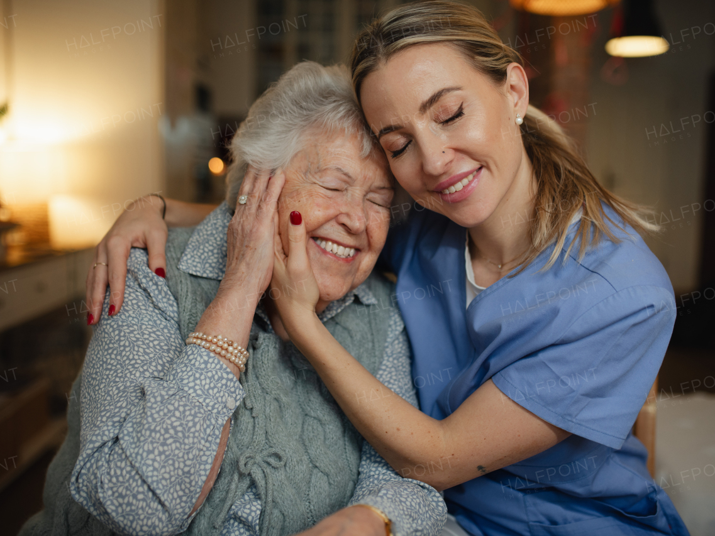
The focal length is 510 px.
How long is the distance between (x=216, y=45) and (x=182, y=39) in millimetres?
2147

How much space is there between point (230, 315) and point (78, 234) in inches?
124

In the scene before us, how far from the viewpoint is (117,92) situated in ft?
11.8

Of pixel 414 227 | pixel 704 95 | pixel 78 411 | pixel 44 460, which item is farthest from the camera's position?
pixel 704 95

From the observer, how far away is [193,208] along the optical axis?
4.93ft

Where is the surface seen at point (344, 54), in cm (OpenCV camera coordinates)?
(-16, -265, 637)

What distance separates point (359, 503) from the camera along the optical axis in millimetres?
978

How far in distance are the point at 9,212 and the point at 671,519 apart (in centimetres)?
357

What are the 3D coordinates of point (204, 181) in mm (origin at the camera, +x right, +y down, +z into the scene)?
(-1683, -951, 5621)

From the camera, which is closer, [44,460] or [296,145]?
[296,145]

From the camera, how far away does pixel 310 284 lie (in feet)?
3.54

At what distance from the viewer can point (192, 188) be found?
5.12 metres

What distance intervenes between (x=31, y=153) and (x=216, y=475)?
10.7 feet

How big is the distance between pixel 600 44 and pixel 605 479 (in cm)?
613

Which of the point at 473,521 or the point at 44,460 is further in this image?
the point at 44,460

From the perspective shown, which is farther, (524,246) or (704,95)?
(704,95)

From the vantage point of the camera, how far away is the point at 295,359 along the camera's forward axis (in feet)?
3.95

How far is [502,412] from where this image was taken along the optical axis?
98 cm

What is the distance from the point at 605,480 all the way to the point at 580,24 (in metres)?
3.22

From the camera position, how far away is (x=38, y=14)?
11.5 feet

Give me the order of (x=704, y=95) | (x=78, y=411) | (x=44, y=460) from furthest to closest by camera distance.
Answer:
(x=704, y=95), (x=44, y=460), (x=78, y=411)

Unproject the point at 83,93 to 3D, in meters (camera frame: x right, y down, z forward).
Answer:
(-1.90, -1.22, 3.56)

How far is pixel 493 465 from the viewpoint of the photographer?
1.00 m
